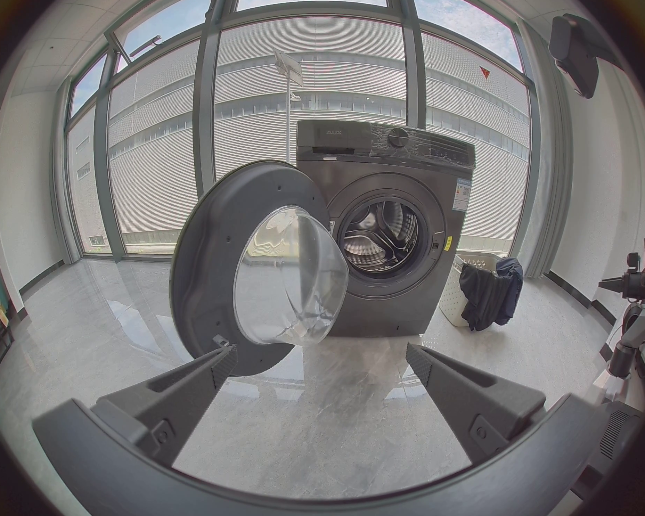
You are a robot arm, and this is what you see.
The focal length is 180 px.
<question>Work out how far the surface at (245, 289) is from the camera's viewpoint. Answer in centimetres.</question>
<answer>26.8cm.</answer>
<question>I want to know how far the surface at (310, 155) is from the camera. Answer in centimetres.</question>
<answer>48.2cm.</answer>
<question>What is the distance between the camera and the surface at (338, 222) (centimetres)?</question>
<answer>57.4cm.</answer>
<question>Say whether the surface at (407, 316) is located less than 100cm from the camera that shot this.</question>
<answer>Yes.</answer>
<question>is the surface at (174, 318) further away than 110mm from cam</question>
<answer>Yes.</answer>
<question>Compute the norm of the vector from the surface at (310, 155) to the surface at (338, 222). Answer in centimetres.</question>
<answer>22.2cm.</answer>
